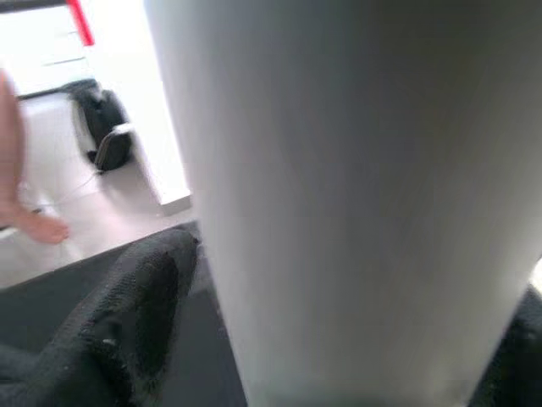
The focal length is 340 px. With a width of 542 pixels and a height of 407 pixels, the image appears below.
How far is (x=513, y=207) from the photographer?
45 mm

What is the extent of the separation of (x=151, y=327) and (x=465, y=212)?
0.059 m

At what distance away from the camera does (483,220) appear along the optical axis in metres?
0.046

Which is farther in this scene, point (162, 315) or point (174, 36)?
point (162, 315)

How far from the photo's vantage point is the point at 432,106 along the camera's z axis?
0.124 feet

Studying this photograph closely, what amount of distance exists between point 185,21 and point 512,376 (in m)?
0.076

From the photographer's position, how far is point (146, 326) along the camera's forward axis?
0.066m

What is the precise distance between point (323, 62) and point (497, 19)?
0.017 metres

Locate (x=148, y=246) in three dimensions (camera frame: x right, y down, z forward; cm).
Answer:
(-2.8, 1.0, 7.7)

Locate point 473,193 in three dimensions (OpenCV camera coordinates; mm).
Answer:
(26, -1, 44)

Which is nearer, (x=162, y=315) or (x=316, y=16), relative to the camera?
(x=316, y=16)

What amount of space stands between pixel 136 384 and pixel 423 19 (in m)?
0.071

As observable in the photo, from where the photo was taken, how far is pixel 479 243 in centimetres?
4.7

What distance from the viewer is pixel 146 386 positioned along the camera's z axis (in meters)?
0.064

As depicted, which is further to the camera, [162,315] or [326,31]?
[162,315]

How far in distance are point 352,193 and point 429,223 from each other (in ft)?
0.038

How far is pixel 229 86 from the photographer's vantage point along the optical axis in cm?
4.0

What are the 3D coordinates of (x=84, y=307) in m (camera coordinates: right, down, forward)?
(-0.035, 0.019, 0.064)

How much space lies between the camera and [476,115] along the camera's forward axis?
3.9cm

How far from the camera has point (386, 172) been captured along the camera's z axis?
0.041 meters
